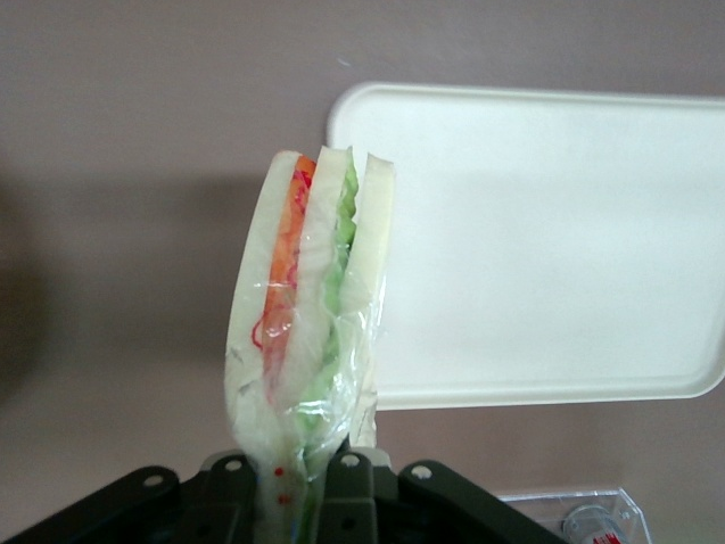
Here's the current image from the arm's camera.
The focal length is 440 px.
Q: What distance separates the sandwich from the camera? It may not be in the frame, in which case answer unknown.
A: 12.4 centimeters
